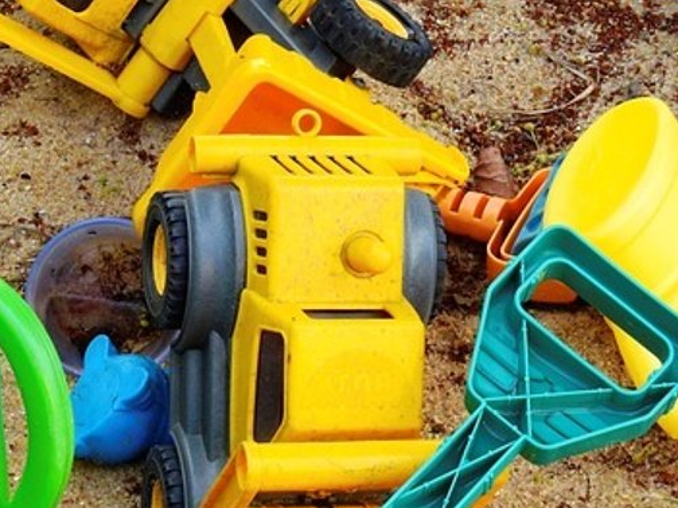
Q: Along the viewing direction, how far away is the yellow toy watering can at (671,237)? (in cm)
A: 123.1
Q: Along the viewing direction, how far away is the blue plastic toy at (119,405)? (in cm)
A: 119.4
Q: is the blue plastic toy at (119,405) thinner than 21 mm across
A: nope
